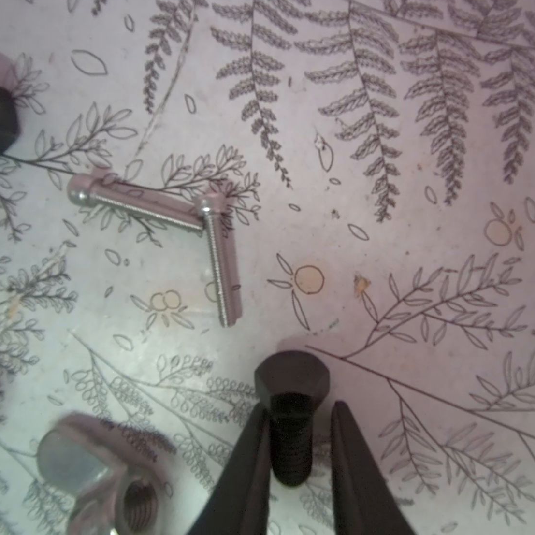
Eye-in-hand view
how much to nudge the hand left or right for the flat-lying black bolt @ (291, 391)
It's 0.3 centimetres left.
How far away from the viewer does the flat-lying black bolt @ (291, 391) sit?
About 8.6 centimetres from the camera.
